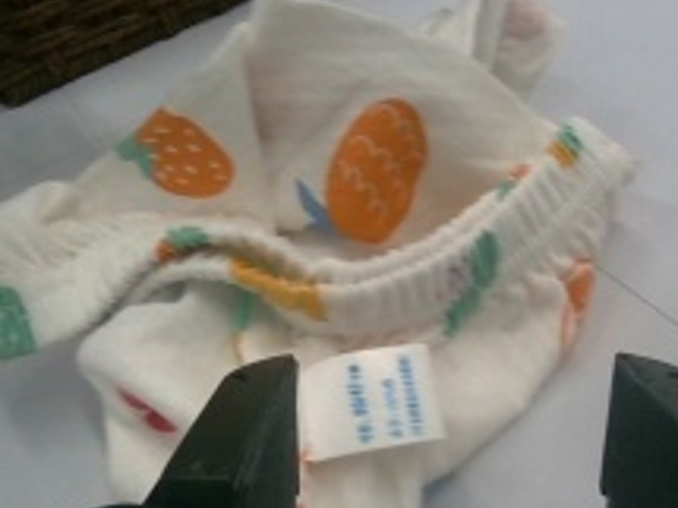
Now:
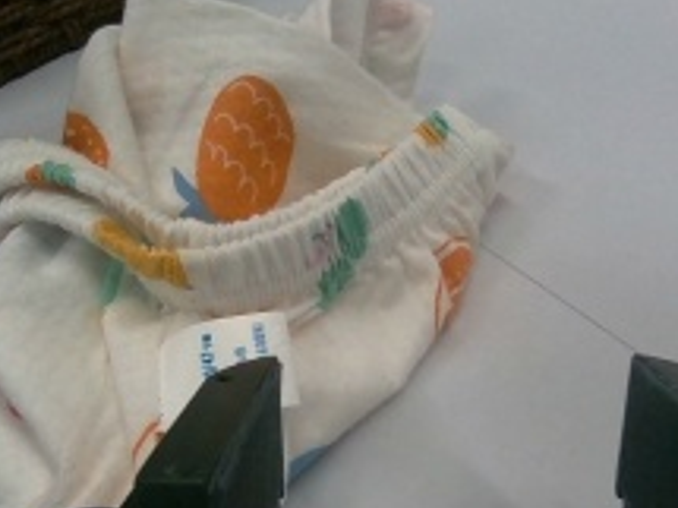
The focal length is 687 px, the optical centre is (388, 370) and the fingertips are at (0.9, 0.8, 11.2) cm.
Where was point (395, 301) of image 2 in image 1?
[518, 326]
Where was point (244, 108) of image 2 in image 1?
[384, 132]
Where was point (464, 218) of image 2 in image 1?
[589, 240]
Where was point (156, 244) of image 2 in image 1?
[295, 280]
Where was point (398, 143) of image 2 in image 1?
[530, 163]
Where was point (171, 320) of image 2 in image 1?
[305, 345]
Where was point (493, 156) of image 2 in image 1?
[622, 173]
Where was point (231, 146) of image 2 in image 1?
[366, 169]
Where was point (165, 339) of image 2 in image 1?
[307, 367]
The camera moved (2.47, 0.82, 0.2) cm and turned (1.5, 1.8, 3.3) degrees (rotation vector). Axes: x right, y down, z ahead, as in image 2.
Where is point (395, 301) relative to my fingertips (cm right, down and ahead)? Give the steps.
Match in image 1: (518, 326)
Lens distortion: small
With the camera's turn undone = (518, 326) rotated by (-1.5, -1.8, -3.3) degrees = (493, 337)
Parallax in x = 493 − 395 = 98 px
Pixels from centre = 493 − 388 = 105 px
Depth = (focal length × move right − pixels from centre × move ahead) / parallax = (687 × 2.47 − 105 × 0.2) / 98 = (1696.89 − 21) / 98 = 1675.89 / 98 = 17.1 cm
Right of the camera = (x − centre x) × depth / focal length = (395 − 388) × 17.1 / 687 = 0.2 cm
Down from the camera = (y − centre y) × depth / focal length = (301 − 370) × 17.1 / 687 = -1.7 cm
From the fingertips = (right, down, depth) − fingertips = (0.2, -1.7, 17.1) − (0.9, 0.8, 11.2) = (-0.7, -2.5, 5.9) cm
If I closed now, would that point be between the fingertips? no
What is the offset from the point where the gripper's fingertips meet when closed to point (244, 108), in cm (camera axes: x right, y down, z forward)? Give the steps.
Match in image 1: (384, 132)
Lens distortion: small
With the camera's turn undone = (384, 132) rotated by (-1.5, -1.8, -3.3) degrees = (349, 153)
Parallax in x = 349 − 244 = 105 px
Pixels from centre = 349 − 388 = -39 px
Depth = (focal length × move right − pixels from centre × move ahead) / parallax = (687 × 2.47 − (-39) × 0.2) / 105 = (1696.89 − (-7.8)) / 105 = 1704.69 / 105 = 16.2 cm
Right of the camera = (x − centre x) × depth / focal length = (244 − 388) × 16.2 / 687 = -3.4 cm
Down from the camera = (y − centre y) × depth / focal length = (108 − 370) × 16.2 / 687 = -6.2 cm
From the fingertips = (right, down, depth) − fingertips = (-3.4, -6.2, 16.2) − (0.9, 0.8, 11.2) = (-4.3, -7.0, 5.0) cm
If I closed now, would that point be between the fingertips? no
